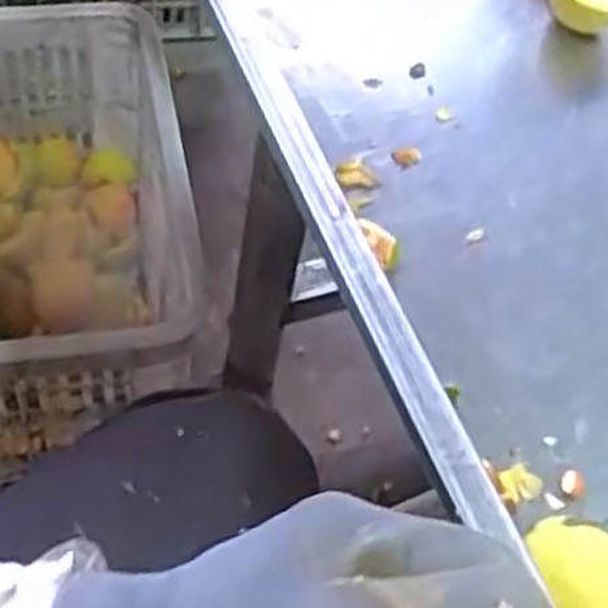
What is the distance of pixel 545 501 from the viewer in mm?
511

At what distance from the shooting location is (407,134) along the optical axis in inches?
24.78

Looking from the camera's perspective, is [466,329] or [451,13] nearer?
[466,329]

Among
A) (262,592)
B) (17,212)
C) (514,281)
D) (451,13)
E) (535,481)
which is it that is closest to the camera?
(262,592)

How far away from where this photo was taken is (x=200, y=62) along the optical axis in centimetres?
122.9

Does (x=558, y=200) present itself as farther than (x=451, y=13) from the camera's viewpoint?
No

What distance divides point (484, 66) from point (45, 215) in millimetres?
481

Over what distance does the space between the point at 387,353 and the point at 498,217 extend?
0.531 ft

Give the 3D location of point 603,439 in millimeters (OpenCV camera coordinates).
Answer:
(153, 69, 534)

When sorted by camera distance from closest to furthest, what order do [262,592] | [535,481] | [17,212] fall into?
[262,592] < [535,481] < [17,212]

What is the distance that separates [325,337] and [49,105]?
1.132 feet

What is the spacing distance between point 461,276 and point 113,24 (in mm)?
417

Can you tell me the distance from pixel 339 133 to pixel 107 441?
239mm

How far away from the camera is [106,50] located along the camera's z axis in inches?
33.12

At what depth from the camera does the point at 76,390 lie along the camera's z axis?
72.1 cm

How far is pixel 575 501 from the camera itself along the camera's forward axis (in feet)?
1.675

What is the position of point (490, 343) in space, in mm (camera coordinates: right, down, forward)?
(101, 21, 556)

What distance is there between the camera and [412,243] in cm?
57.9

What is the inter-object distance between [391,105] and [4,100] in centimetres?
42.0

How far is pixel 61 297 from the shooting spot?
91.4cm

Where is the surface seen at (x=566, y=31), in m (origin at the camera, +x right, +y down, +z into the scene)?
(0.182, -0.191, 0.699)

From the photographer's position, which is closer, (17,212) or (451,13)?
(451,13)

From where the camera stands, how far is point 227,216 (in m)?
1.085
